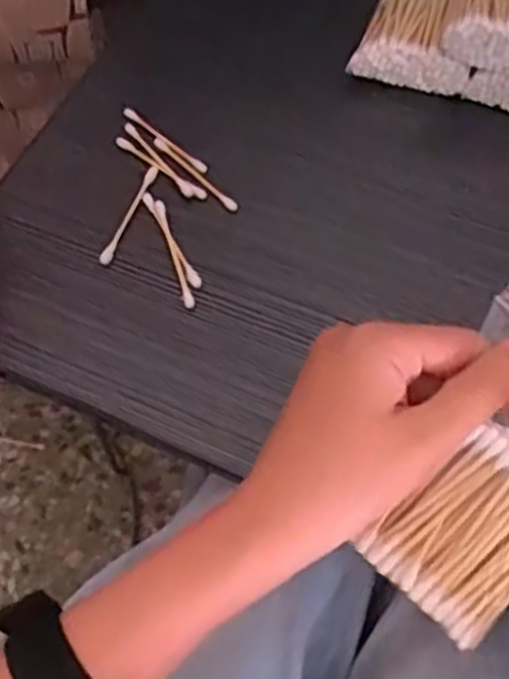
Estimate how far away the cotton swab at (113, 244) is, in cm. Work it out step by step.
Opposite edges: (155, 166), (101, 264)
Physical size ≈ 6.2 cm
Size in the image = √((155 − 101)² + (264 − 166)²) = 112 px
Focal length ≈ 790 px
Distance from the camera = focal length × physical size ÷ size in the image = 790 × 6.2 ÷ 112 = 43.7 cm
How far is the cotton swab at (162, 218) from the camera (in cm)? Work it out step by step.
Opposite edges: (148, 192), (200, 288)
Physical size ≈ 5.9 cm
Size in the image = √((200 − 148)² + (288 − 192)²) = 109 px
Distance from the camera = focal length × physical size ÷ size in the image = 790 × 5.9 ÷ 109 = 42.8 cm
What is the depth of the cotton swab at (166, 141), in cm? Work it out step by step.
Opposite edges: (122, 110), (205, 173)
Physical size ≈ 6.1 cm
Size in the image = √((205 − 122)² + (173 − 110)²) = 104 px
Distance from the camera = focal length × physical size ÷ size in the image = 790 × 6.1 ÷ 104 = 46.3 cm
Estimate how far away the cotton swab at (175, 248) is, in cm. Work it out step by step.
Opposite edges: (158, 200), (193, 308)
Physical size ≈ 6.1 cm
Size in the image = √((193 − 158)² + (308 − 200)²) = 114 px
Distance from the camera = focal length × physical size ÷ size in the image = 790 × 6.1 ÷ 114 = 42.3 cm
